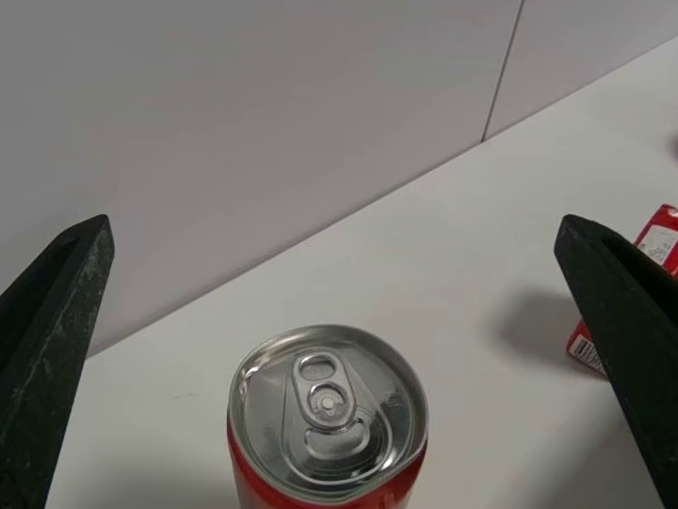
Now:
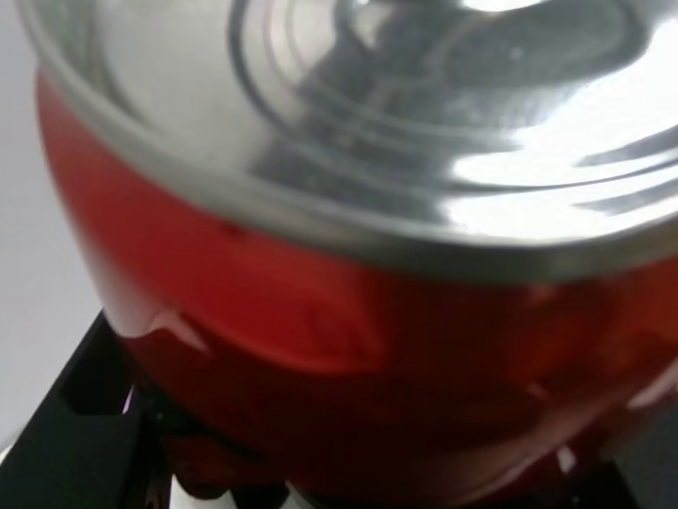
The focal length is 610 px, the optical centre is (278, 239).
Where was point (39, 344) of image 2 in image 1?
[373, 139]
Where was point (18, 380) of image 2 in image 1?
[344, 169]
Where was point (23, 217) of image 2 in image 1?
out of view
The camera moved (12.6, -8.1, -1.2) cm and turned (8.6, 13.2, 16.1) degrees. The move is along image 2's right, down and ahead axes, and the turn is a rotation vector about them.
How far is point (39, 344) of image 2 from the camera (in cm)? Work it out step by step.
In image 1: (373, 139)
Lens distortion: small
With the camera's turn undone = (373, 139) rotated by (-8.6, -13.2, -16.1) degrees = (215, 229)
Shift in x = 215 − 39 = 176 px
Pixels from centre = 215 − 278 = -63 px
Depth = (focal length × move right − pixels from centre × move ahead) ÷ shift = (610 × 12.6 − (-63) × (-1.2)) ÷ 176 = (7686 − 75.6) ÷ 176 = 7610.4 ÷ 176 = 43.2 cm
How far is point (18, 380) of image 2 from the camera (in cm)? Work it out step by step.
In image 1: (344, 169)
Lens distortion: small
With the camera's turn undone = (344, 169) rotated by (-8.6, -13.2, -16.1) degrees = (195, 264)
Shift in x = 195 − 18 = 177 px
Pixels from centre = 195 − 278 = -83 px
Depth = (focal length × move right − pixels from centre × move ahead) ÷ shift = (610 × 12.6 − (-83) × (-1.2)) ÷ 177 = (7686 − 99.6) ÷ 177 = 7586.4 ÷ 177 = 42.9 cm
